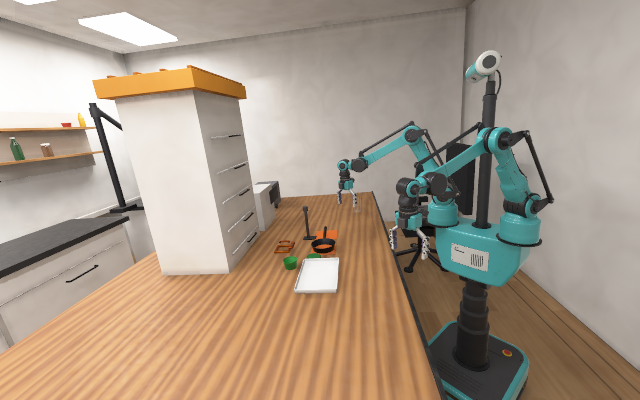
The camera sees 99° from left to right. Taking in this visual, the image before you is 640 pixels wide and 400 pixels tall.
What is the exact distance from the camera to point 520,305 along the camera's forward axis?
2.336 metres

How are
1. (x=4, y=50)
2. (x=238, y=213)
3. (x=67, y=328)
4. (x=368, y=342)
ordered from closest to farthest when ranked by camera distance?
(x=368, y=342)
(x=67, y=328)
(x=238, y=213)
(x=4, y=50)

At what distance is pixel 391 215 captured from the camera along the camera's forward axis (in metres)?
4.479

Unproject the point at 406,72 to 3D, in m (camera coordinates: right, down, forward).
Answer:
(1.228, -1.810, 3.881)

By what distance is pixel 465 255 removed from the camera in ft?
4.522

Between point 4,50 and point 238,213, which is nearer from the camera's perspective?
point 238,213

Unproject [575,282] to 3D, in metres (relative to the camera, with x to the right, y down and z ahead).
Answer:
(1.996, 0.645, 2.136)

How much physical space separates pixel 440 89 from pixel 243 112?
2.939 m

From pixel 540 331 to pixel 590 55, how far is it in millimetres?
1999

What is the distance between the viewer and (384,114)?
13.331 ft

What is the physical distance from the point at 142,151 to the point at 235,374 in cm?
111.6

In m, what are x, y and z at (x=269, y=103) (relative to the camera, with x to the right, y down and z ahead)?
(-0.772, -1.476, 4.181)

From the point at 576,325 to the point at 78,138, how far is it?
17.662 feet

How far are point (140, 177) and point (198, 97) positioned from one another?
514mm

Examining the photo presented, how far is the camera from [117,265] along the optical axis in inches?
109.62

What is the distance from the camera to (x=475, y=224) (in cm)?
141.7

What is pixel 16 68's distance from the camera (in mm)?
2831

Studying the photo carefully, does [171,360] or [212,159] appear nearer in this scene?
[171,360]

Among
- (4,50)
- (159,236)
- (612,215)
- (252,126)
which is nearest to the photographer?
(159,236)

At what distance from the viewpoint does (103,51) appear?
3.870 m

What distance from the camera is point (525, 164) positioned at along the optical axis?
104.60 inches

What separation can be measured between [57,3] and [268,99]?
2341 mm

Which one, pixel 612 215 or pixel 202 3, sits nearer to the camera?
pixel 612 215
